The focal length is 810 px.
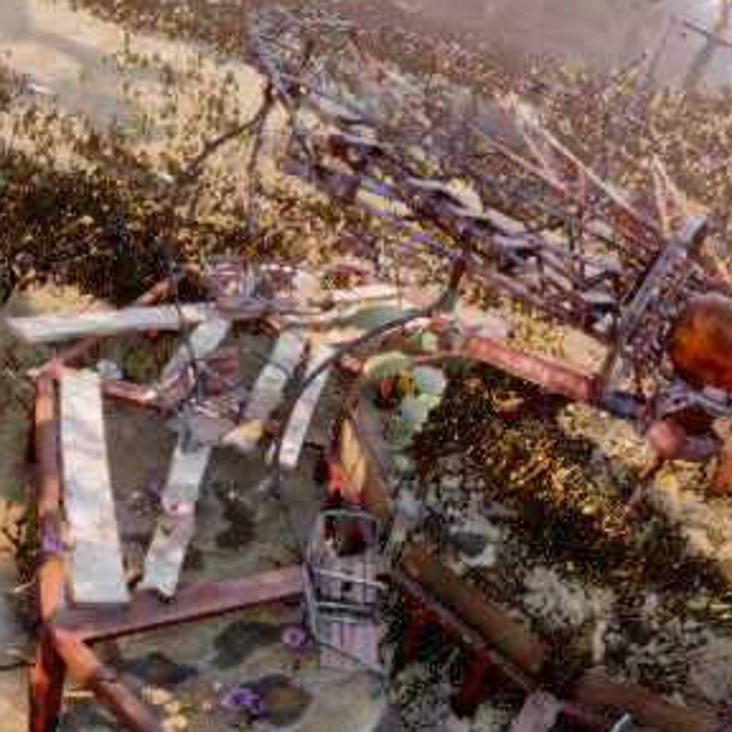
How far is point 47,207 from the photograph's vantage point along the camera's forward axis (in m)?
11.5

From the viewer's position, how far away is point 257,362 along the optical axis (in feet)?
34.4

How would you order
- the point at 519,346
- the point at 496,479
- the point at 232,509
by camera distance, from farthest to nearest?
1. the point at 519,346
2. the point at 496,479
3. the point at 232,509

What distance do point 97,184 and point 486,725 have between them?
9.72 meters

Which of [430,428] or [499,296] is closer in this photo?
[430,428]

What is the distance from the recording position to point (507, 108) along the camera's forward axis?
11.0 metres

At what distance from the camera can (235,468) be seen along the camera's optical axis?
30.0 ft

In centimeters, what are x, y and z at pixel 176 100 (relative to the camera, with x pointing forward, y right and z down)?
(1783, -353, -501)

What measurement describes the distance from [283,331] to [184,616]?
495 centimetres

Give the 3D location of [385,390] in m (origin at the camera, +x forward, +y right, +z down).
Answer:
(10.42, 0.29, 0.36)

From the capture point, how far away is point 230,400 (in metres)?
7.22

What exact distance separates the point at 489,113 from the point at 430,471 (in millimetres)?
25972

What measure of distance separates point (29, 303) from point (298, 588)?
16.5 feet

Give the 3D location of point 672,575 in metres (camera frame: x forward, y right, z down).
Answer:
(9.23, 3.74, 2.55)

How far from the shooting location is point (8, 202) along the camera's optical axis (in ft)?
36.5

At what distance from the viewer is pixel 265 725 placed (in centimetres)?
611

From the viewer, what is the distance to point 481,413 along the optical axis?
449 inches

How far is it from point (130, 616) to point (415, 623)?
2.30 m

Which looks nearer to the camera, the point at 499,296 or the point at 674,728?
the point at 674,728

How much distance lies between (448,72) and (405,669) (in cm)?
3189

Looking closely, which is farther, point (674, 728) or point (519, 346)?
point (519, 346)

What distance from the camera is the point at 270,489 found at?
901 cm

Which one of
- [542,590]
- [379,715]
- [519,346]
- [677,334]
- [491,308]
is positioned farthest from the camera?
[491,308]
